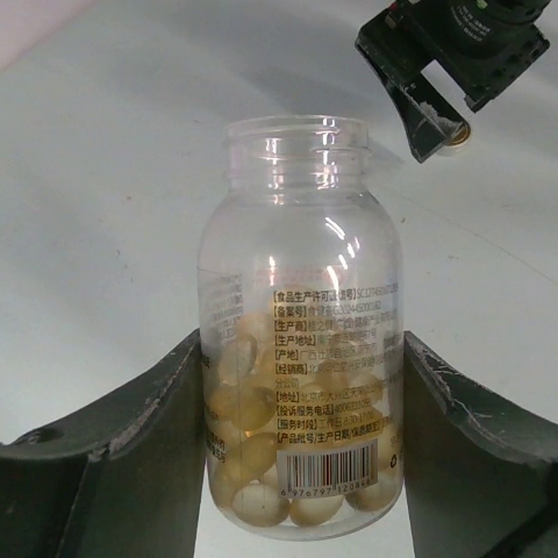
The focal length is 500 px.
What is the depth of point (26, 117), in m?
0.51
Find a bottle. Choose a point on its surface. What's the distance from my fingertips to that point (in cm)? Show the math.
Where the fingertips would meet: pixel (309, 343), depth: about 14.9 cm
Bottle: pixel (299, 250), depth: about 11.1 cm
Ahead = object depth - fingertip depth = 11.1 - 14.9 = -3.8 cm
Right of the fingertips: about -0.2 cm
Down from the fingertips: about -2.5 cm
Distance = sqrt(ahead^2 + right^2 + down^2) = sqrt((-3.8)^2 + (-0.2)^2 + (-2.5)^2) = 4.6 cm
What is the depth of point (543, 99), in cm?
48.4
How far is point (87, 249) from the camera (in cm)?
43.9
